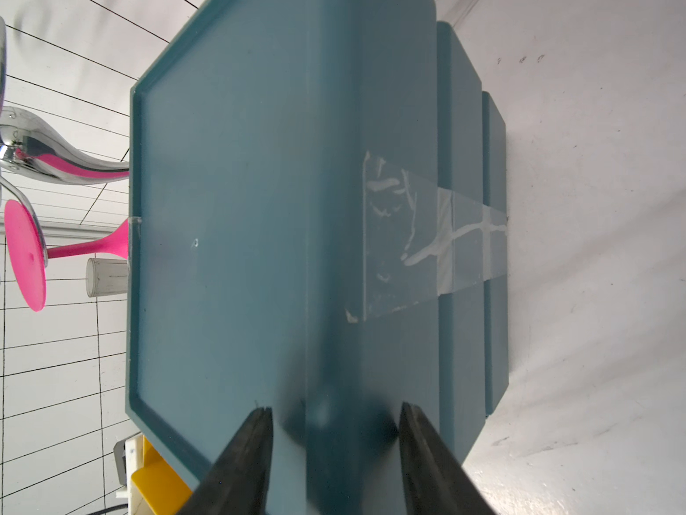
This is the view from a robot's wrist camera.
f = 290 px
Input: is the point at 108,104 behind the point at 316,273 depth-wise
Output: Yes
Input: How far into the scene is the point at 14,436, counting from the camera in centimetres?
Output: 63.7 cm
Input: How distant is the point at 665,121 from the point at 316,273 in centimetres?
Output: 26.1 cm
